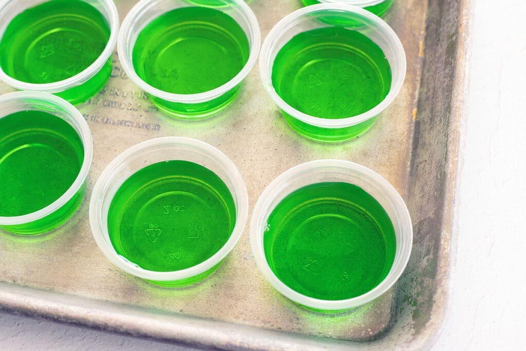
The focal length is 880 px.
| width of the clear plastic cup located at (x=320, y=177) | 6 cm. |
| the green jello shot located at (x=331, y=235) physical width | 6 cm. |
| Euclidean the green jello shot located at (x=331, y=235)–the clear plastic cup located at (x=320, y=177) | 2 cm. |
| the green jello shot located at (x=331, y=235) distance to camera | 34 cm. |
